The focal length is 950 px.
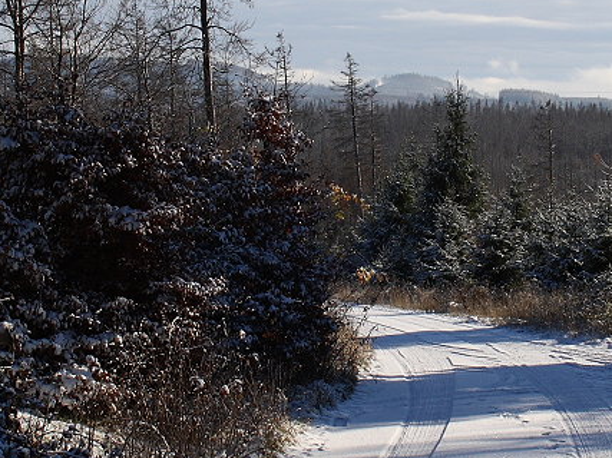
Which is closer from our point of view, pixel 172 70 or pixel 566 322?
pixel 566 322

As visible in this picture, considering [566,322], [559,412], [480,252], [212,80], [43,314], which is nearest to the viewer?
[43,314]

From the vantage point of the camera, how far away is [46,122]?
9.65 m

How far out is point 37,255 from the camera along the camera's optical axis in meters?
9.38

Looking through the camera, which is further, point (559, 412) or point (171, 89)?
point (171, 89)

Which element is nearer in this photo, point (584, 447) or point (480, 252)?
point (584, 447)

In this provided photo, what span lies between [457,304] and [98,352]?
20199mm

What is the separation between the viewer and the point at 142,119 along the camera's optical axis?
33.4 feet

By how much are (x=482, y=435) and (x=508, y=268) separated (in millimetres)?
22313

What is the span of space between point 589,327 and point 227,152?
29.8ft

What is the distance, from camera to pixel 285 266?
13560mm

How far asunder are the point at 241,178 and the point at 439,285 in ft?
71.7

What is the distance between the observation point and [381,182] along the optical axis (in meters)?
45.9

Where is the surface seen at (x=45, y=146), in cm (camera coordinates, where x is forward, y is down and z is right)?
(943, -82, -251)

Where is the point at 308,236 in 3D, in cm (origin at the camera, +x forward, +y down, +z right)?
(1443, 10, 7)

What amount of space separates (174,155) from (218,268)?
2.01 metres

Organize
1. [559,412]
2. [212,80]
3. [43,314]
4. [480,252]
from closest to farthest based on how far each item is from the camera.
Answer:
[43,314] → [559,412] → [212,80] → [480,252]

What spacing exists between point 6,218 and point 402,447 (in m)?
4.48

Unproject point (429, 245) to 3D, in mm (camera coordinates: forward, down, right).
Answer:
(36645, 599, 4829)

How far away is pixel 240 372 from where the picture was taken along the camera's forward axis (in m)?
11.5

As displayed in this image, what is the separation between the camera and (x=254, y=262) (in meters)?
13.3

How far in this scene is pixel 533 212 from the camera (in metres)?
36.0

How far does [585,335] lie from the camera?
18990mm
